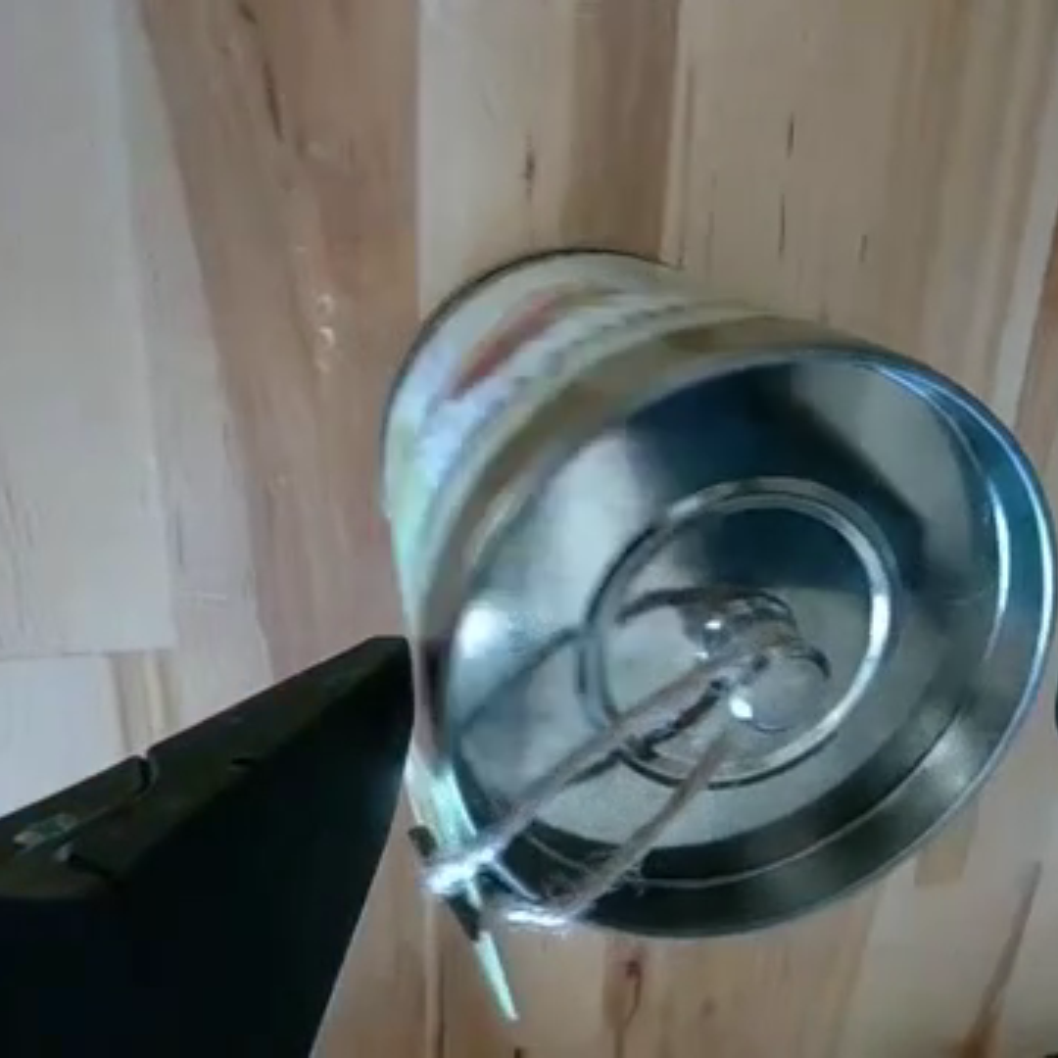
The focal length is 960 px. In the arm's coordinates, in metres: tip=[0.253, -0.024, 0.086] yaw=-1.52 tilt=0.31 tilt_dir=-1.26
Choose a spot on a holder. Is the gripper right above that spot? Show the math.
Holder: pixel (724, 662)
Going straight down, the gripper lands at: (728, 687)
Error right in the picture ≈ -0.001 m
Error up in the picture ≈ 0.004 m
Picture right, in the arm's axes = (cos(yaw), sin(yaw)) = (cos(-1.52), sin(-1.52)) = (0.051, -0.999)
Picture up, in the arm's axes = (-sin(yaw), cos(yaw)) = (0.999, 0.051)
Move = error right × picture right + error up × picture up = -0.001 × (0.051, -0.999) + 0.004 × (0.999, 0.051) = (0.004, 0.001) m
New position = tip + move = (0.253, -0.024) + (0.004, 0.001) = (0.257, -0.023) m
Length of the move = √(0.004² + 0.001²) = 0.004 m
Lined up (within 0.02 m)? 0.004 < 0.02, so yes
